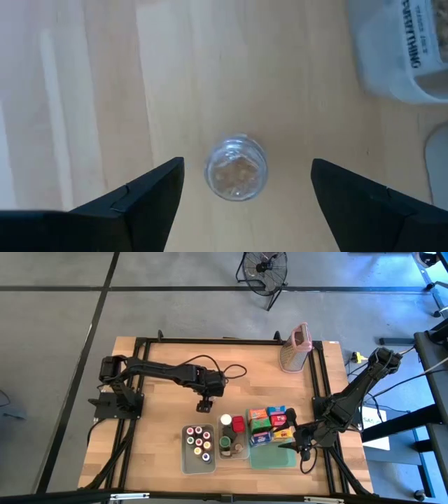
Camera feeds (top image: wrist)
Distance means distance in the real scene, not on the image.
The point at (410, 186) and the point at (250, 170) sit about 0.14 metres from each other.
Comparing the point at (410, 186) with the point at (46, 127), the object at greater depth is the point at (46, 127).
Comparing the point at (250, 37) with the point at (250, 170), the nearer to the camera is the point at (250, 170).
The 3D distance between the point at (77, 128) and the point at (95, 167) comes to 0.04 metres.
Looking through the camera, the point at (149, 125) is about 0.20 metres away.
